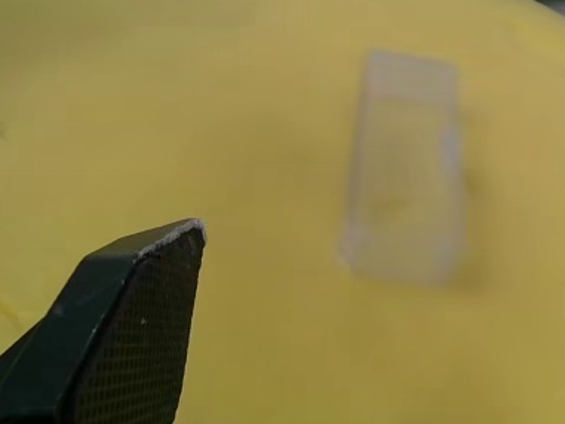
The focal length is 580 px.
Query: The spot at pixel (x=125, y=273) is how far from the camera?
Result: 74 mm from the camera.
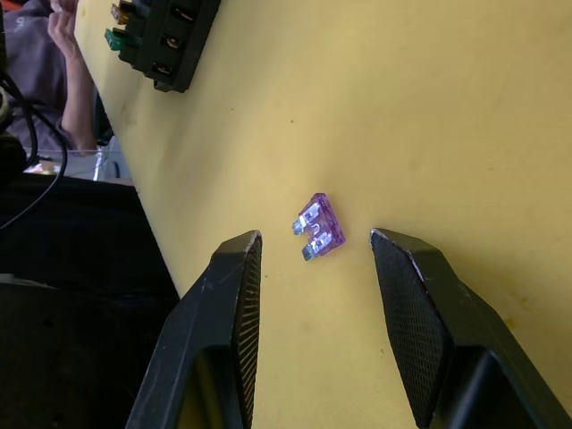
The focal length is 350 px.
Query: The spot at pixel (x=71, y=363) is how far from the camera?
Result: 219 mm from the camera.
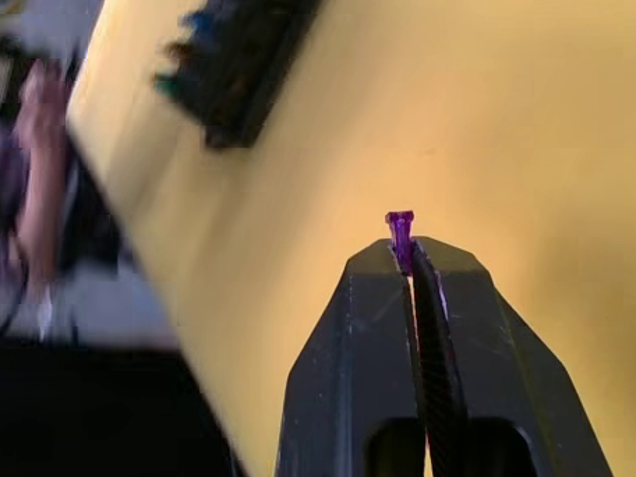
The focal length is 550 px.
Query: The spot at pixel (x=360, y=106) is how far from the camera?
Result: 185 mm from the camera.
